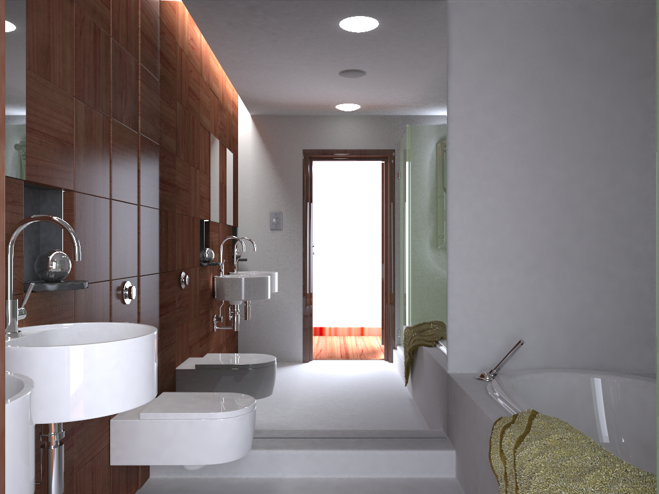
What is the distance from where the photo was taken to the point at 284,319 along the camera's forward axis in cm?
285

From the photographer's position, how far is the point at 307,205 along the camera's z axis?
2.85m

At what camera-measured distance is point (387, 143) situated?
2.84 meters

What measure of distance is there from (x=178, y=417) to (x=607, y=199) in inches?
89.5

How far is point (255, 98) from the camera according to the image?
2846mm

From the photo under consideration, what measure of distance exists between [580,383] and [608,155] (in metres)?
1.14

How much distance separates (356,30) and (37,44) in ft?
5.27

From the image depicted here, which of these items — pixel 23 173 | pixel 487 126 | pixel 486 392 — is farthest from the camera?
pixel 487 126

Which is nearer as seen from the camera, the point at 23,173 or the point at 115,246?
the point at 23,173

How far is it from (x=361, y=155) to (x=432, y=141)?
36 centimetres

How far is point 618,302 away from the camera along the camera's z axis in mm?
2867

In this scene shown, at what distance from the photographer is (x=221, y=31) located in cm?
285

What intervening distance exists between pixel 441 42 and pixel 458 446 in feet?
6.39

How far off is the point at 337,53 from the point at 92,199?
1.43 metres

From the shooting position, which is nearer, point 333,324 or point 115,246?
point 115,246

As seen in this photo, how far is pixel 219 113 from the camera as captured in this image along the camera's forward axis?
284 cm

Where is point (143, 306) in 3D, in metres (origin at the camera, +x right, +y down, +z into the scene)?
(-0.85, 0.27, 2.59)

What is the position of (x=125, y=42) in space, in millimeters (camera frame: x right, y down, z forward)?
(-852, -852, 2380)

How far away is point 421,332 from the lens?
9.34 feet

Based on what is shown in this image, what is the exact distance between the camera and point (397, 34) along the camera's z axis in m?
2.85

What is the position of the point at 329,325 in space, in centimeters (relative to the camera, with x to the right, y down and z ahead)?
(0, 39, 285)

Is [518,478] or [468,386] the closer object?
[518,478]

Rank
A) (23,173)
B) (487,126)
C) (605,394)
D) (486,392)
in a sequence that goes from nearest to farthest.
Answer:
(23,173), (486,392), (605,394), (487,126)
